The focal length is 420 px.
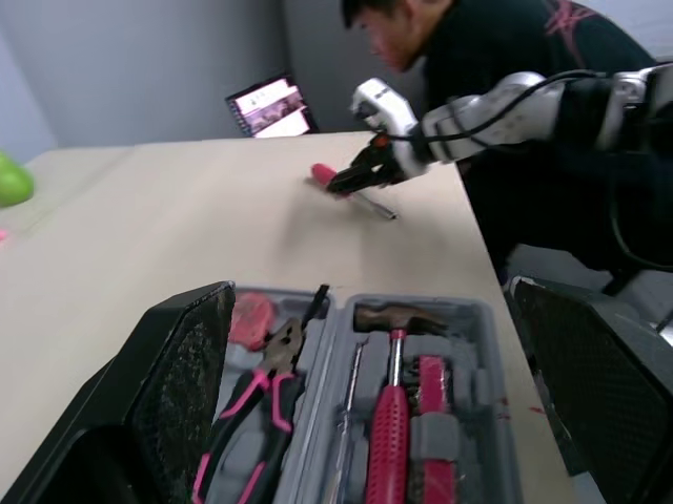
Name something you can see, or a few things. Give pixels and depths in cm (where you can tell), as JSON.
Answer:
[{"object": "person", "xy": [504, 41]}, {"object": "laptop", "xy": [267, 106], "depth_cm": 107.5}]

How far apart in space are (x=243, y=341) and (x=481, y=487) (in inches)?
7.46

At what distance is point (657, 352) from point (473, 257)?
353 mm

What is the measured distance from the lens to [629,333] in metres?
0.066

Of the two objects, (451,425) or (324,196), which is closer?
(451,425)

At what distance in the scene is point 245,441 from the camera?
255 mm

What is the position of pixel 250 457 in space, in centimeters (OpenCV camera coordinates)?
(-5.2, 12.3, 24.7)

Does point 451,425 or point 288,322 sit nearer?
point 451,425

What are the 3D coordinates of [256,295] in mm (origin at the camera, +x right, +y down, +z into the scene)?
(-71, 37, 361)

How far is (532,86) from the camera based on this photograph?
33.9 centimetres

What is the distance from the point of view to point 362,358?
302 millimetres

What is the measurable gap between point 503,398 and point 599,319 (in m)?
0.217

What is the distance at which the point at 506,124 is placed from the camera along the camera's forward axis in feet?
1.194

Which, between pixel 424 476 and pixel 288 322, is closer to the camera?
pixel 424 476

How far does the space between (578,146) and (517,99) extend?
0.224 feet

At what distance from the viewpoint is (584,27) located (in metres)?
0.714

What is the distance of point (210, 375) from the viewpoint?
82mm

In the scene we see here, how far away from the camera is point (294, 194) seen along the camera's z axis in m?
0.556
